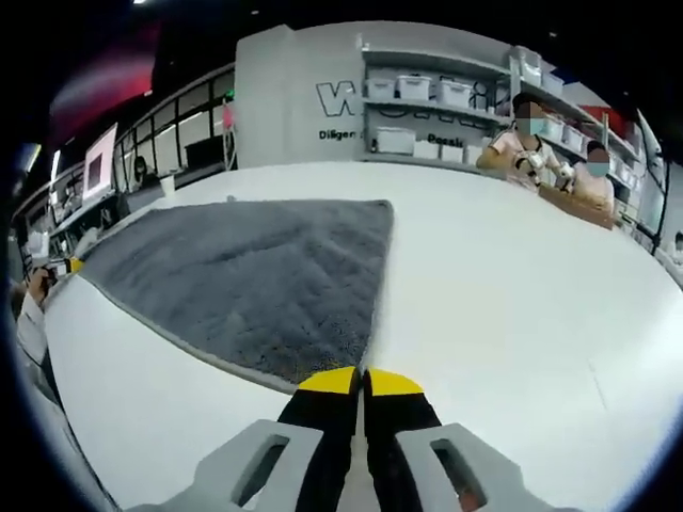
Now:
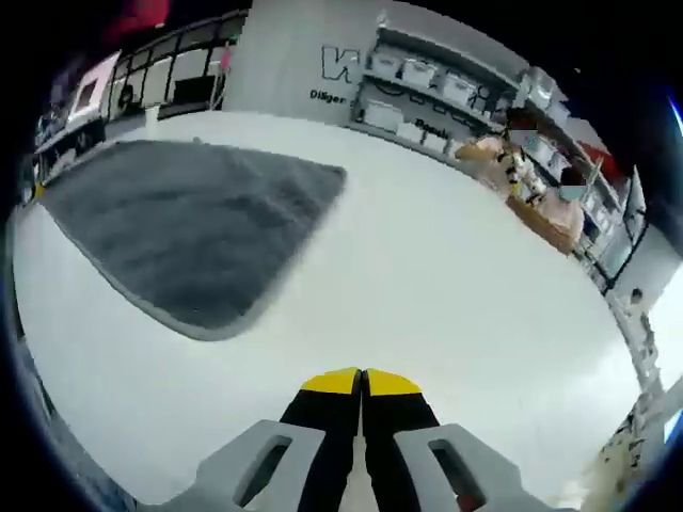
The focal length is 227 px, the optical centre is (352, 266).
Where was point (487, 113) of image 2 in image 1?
[490, 109]
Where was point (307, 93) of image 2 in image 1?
[317, 135]
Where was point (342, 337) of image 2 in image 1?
hidden
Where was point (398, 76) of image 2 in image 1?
[396, 96]
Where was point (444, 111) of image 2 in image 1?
[451, 119]
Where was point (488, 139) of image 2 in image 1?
[503, 136]
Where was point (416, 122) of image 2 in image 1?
[428, 137]
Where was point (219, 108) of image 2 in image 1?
[235, 167]
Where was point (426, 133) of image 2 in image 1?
[441, 147]
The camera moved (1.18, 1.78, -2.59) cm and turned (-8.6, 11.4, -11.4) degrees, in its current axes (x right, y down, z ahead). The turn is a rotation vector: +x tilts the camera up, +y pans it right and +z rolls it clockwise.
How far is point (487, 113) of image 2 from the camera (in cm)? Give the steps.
In image 1: (490, 109)
Lens distortion: too large to triangulate
Estimated depth ≈ 167.9 cm
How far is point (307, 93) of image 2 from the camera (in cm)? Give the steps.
In image 1: (317, 135)
Lens distortion: too large to triangulate
Estimated depth ≈ 207.2 cm
